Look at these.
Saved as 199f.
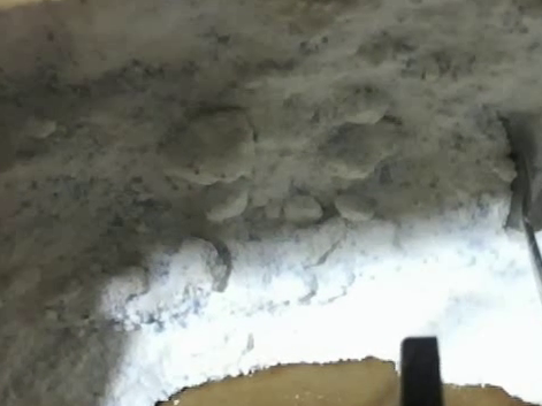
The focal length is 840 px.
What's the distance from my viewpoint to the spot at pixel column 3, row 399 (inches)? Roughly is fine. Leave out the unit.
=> 11
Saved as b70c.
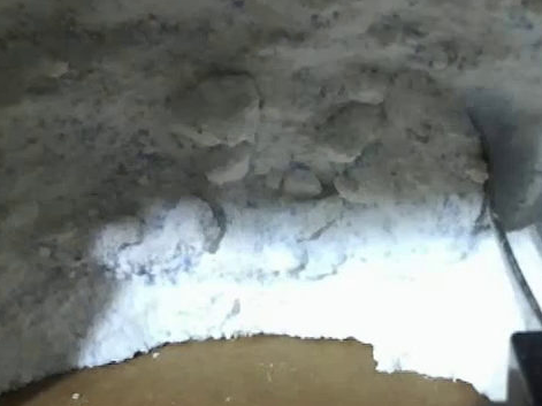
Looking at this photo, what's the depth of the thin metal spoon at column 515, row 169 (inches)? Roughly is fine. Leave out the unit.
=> 11
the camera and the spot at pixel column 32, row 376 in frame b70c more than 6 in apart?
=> Yes.
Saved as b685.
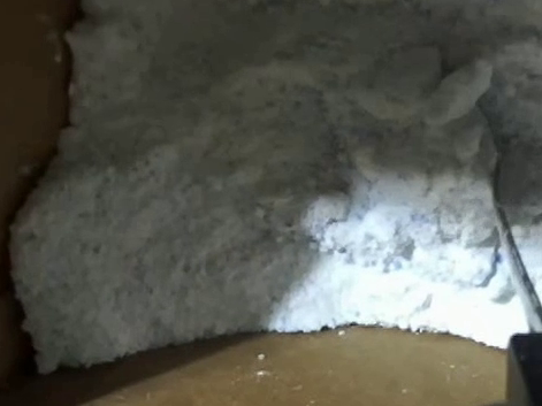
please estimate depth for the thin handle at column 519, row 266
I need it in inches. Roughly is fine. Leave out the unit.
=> 11
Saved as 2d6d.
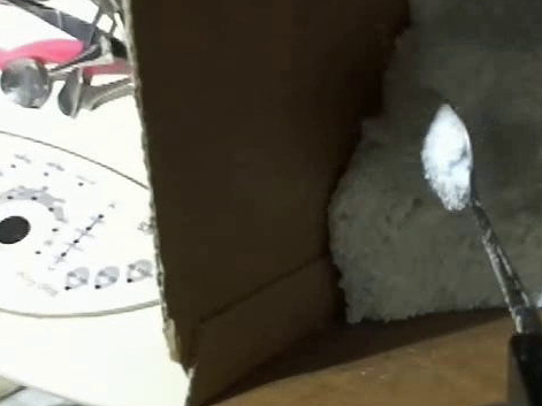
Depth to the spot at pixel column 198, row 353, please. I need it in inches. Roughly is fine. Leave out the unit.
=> 10
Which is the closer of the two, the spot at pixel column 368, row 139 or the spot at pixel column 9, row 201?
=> spot at pixel column 368, row 139
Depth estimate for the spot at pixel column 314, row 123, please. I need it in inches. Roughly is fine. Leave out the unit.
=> 11
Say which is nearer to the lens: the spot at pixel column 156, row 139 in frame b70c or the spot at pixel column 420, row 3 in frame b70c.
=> spot at pixel column 420, row 3 in frame b70c
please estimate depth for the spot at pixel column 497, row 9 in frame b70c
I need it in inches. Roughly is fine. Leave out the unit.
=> 9
